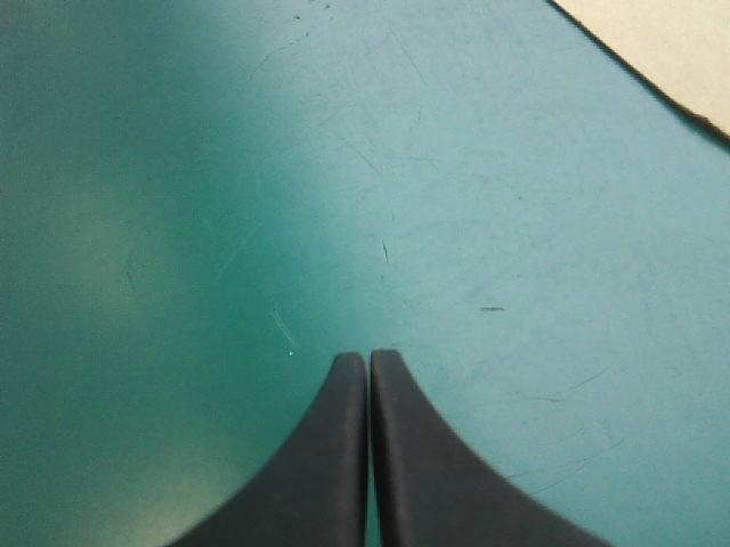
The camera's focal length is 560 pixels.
- How far forward, along the gripper's axis, is the box near (673, 47) from the tips of the jaws, in cm?
- 17 cm
- Is the box near (673, 47) sitting left or right of the fingertips?
- right
- in gripper frame, up/down to the box near (673, 47), in cm?
- up by 6 cm
